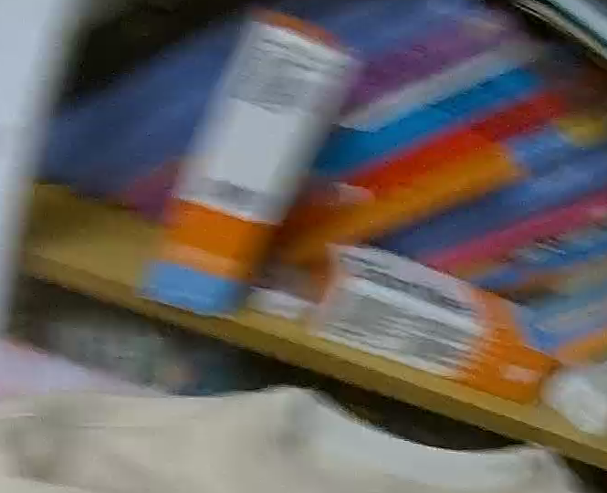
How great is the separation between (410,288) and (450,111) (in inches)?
4.07

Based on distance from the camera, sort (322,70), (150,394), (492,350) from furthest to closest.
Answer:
(492,350), (150,394), (322,70)

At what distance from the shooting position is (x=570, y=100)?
377 mm

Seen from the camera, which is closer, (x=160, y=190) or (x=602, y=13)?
(x=602, y=13)

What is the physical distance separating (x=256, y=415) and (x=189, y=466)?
4.0 cm

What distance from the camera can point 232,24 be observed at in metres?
0.358

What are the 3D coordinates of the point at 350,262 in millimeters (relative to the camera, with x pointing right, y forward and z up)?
(26, 375, -9)

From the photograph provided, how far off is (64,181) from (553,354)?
33.2 centimetres

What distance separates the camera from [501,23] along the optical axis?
0.359m

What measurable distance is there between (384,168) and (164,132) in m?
0.126

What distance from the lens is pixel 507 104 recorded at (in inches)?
14.85

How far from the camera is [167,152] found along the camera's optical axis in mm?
382

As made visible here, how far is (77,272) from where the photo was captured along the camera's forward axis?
341mm

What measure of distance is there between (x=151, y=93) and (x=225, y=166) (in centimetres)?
9.0

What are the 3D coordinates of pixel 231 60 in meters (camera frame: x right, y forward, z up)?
(-0.040, 0.359, 0.101)

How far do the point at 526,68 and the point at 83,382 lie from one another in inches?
11.42

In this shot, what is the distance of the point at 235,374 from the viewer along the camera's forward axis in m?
0.404

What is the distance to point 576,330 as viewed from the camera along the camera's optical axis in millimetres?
443

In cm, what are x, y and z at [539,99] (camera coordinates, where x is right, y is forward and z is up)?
(13.2, 37.6, 9.0)

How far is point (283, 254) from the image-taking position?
397 mm

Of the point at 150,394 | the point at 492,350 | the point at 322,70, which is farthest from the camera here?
the point at 492,350

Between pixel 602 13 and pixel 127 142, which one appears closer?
pixel 602 13

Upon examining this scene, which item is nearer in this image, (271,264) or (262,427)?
(262,427)
